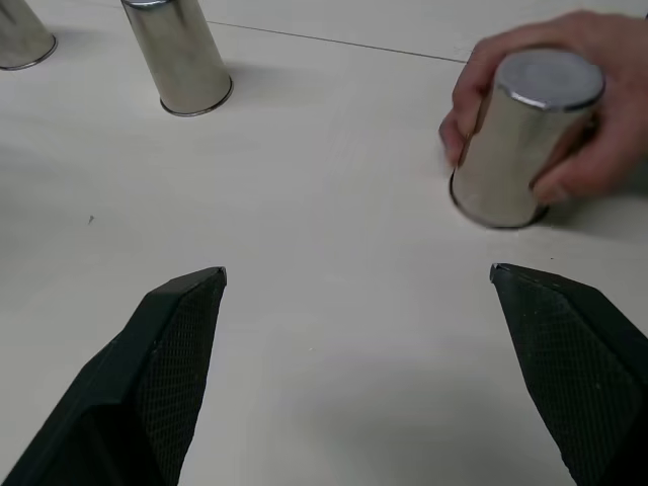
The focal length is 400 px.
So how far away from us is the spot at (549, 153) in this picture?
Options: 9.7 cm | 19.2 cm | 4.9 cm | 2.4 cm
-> 19.2 cm
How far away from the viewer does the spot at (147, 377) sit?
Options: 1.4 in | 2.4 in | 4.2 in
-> 2.4 in
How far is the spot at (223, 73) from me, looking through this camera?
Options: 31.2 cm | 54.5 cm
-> 31.2 cm
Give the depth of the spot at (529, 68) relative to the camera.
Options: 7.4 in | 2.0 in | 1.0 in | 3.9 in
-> 7.4 in
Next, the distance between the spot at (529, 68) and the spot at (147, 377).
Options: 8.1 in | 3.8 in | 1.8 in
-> 8.1 in
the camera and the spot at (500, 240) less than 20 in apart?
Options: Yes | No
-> Yes
